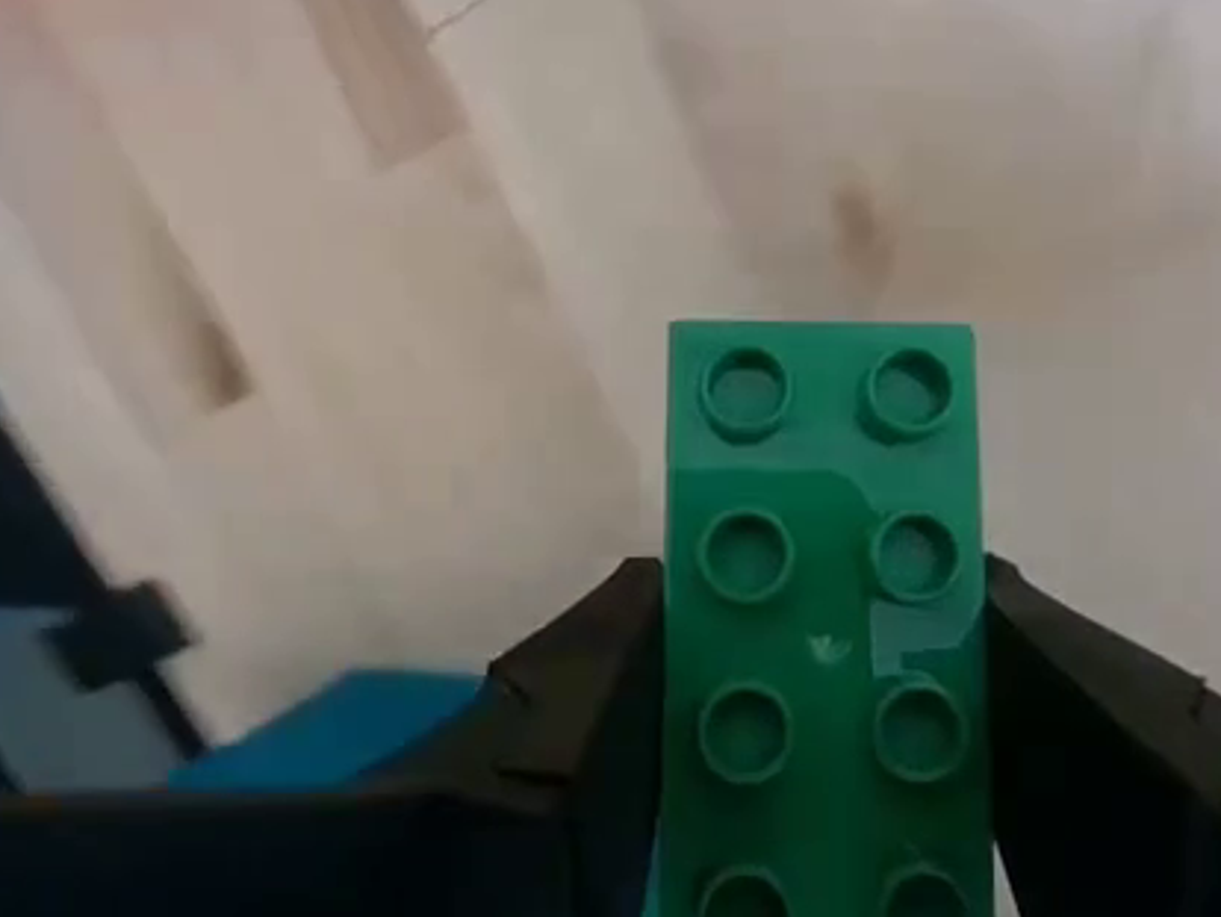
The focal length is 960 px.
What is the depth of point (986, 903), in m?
0.083
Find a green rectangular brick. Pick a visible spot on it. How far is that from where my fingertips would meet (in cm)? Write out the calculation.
Where the fingertips would meet: at (829, 595), depth ≈ 10.9 cm
Green rectangular brick: at (824, 856), depth ≈ 8.3 cm
Ahead = object depth - fingertip depth = 8.3 - 10.9 = -2.6 cm
Right of the fingertips ≈ -0.3 cm
Down from the fingertips ≈ 1.9 cm
Straight-line distance = sqrt(ahead^2 + right^2 + down^2) = sqrt((-2.6)^2 + (-0.3)^2 + 1.9^2) = 3.2 cm
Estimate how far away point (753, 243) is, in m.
0.207
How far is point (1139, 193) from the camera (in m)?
0.185
